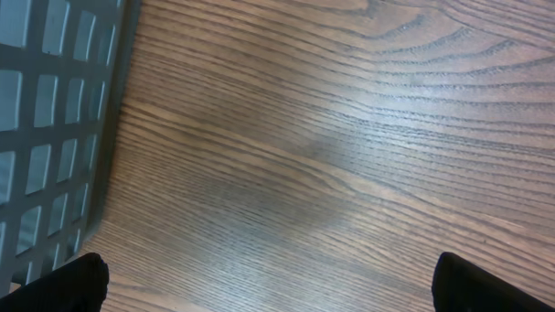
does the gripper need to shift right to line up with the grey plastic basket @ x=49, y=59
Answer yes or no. no
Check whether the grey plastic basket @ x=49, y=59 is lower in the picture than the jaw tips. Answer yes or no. no
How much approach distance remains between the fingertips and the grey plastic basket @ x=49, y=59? 78 mm
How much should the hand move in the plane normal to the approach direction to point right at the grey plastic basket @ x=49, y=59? left by 103 mm, then up by 56 mm
